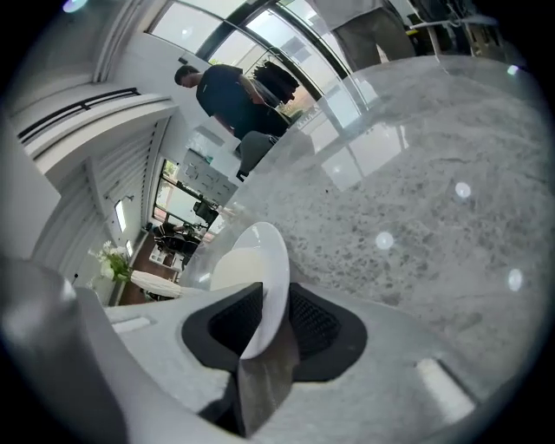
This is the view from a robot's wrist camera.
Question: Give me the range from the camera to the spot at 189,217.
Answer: Roughly 4.39 m.

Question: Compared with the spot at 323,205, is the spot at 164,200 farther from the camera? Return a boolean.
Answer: True

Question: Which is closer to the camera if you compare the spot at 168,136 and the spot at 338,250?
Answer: The spot at 338,250.

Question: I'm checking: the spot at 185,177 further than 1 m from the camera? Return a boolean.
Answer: True

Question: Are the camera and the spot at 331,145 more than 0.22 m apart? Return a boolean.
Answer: False

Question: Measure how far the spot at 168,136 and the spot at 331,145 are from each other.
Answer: Roughly 3.88 m.

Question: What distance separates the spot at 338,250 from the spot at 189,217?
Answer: Roughly 5.38 m.

